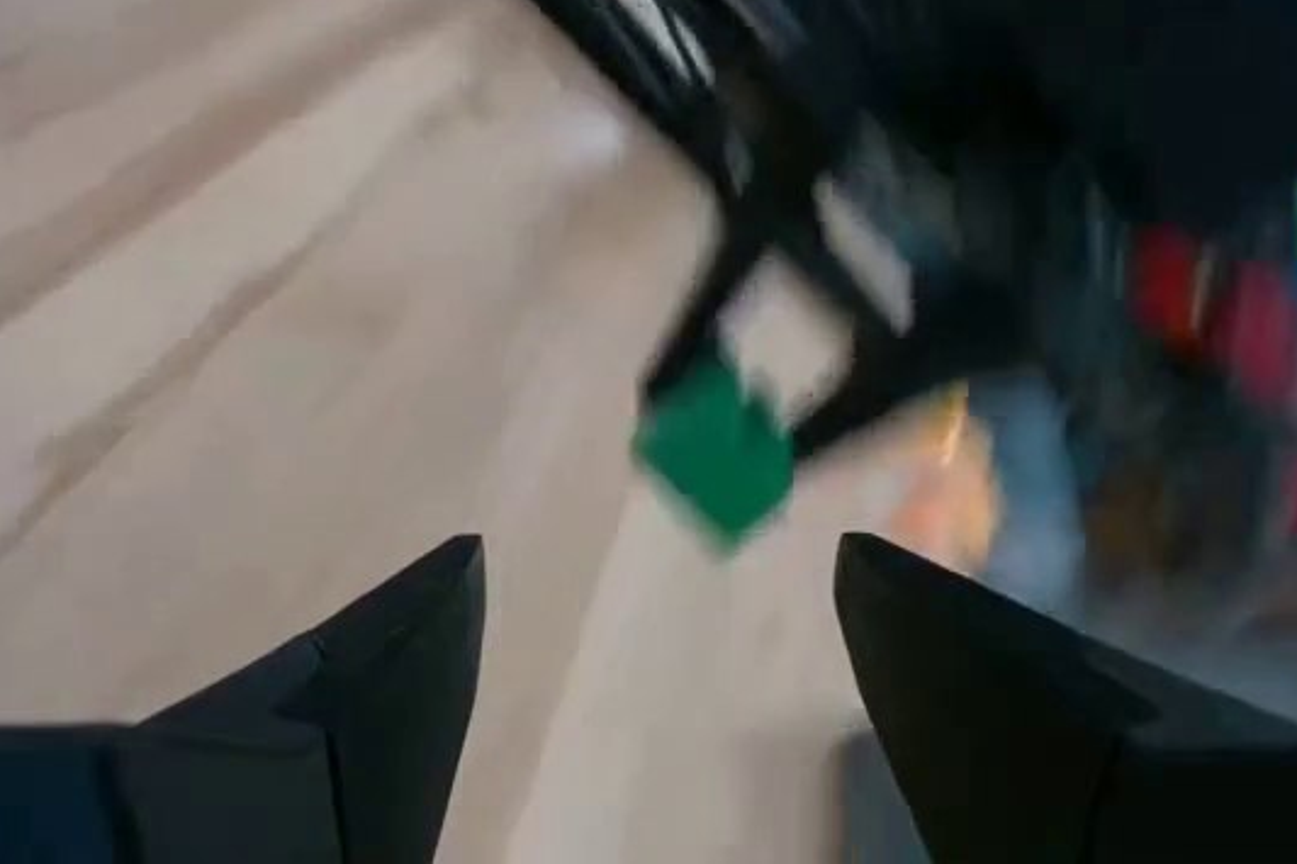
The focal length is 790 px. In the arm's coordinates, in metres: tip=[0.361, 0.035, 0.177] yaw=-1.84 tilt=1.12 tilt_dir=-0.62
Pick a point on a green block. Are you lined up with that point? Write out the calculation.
Green block: at (711, 441)
Going straight down, the gripper lands at: (251, 800)
Error right in the picture: about 0.033 m
Error up in the picture: about 0.046 m
Picture right, in the arm's axes = (cos(yaw), sin(yaw)) = (cos(-1.84), sin(-1.84)) = (-0.266, -0.964)
Picture up, in the arm's axes = (-sin(yaw), cos(yaw)) = (0.964, -0.266)
Move = error right * picture right + error up * picture up = 0.033 * (-0.266, -0.964) + 0.046 * (0.964, -0.266) = (0.036, -0.044) m
Goal = tip + move = (0.361, 0.035) + (0.036, -0.044) = (0.397, -0.009) m
Length of the move = sqrt(0.036^2 + (-0.044)^2) = 0.057 m
Lined up (within 0.02 m)? 0.057 >= 0.02, so no
